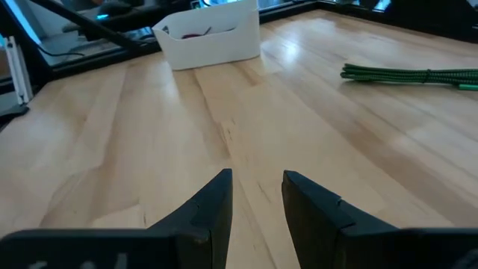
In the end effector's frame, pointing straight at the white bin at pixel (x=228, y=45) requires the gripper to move up.
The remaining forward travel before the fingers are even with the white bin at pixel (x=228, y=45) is 36 cm.
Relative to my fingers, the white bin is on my left.
